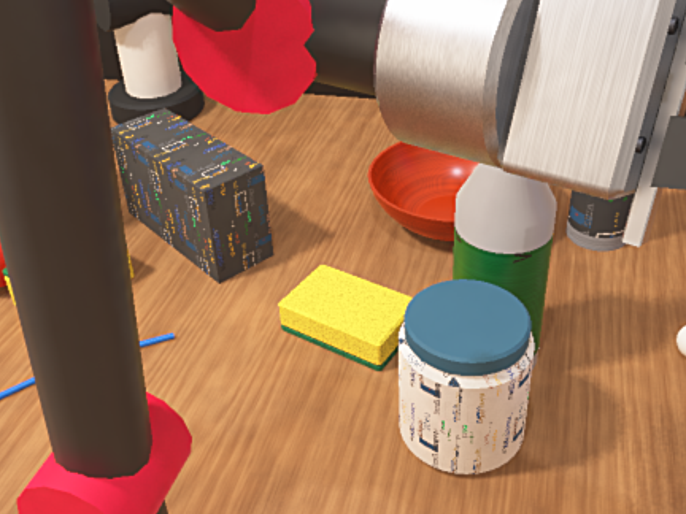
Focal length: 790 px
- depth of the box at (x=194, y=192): 0.674 m
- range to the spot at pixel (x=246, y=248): 0.721 m
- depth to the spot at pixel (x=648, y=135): 0.235 m
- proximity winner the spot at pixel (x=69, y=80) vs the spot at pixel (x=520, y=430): The spot at pixel (x=69, y=80)
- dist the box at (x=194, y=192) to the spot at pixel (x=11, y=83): 0.437 m
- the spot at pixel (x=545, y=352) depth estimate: 0.630 m
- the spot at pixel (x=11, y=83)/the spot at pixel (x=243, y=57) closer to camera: The spot at pixel (x=11, y=83)
